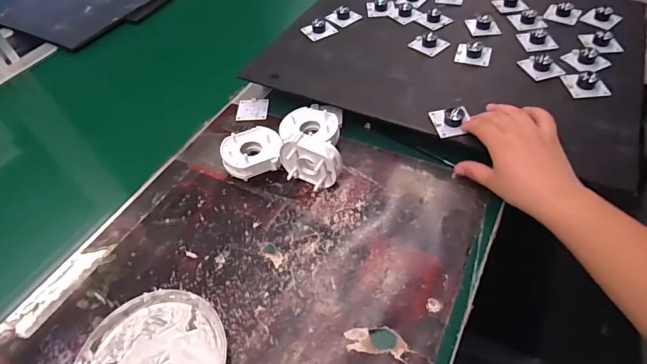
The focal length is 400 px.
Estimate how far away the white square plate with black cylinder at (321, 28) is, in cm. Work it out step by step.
Edges: (303, 35), (331, 23)
True size ≈ 4.7 cm
Apparent size = √((331 − 303)² + (35 − 23)²) = 30 px
Depth = focal length × true size ÷ apparent size = 400 × 4.7 ÷ 30 = 62.7 cm
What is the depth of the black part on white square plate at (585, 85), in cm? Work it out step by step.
Edges: (560, 75), (610, 95)
True size ≈ 6.6 cm
Apparent size = √((610 − 560)² + (95 − 75)²) = 54 px
Depth = focal length × true size ÷ apparent size = 400 × 6.6 ÷ 54 = 48.9 cm
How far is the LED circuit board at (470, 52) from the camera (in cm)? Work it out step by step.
Edges: (455, 53), (491, 53)
True size ≈ 5.0 cm
Apparent size = 491 − 455 = 36 px
Depth = focal length × true size ÷ apparent size = 400 × 5.0 ÷ 36 = 55.6 cm
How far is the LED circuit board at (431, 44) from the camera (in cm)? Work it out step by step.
Edges: (407, 46), (449, 43)
True size ≈ 6.0 cm
Apparent size = √((449 − 407)² + (46 − 43)²) = 42 px
Depth = focal length × true size ÷ apparent size = 400 × 6.0 ÷ 42 = 57.1 cm
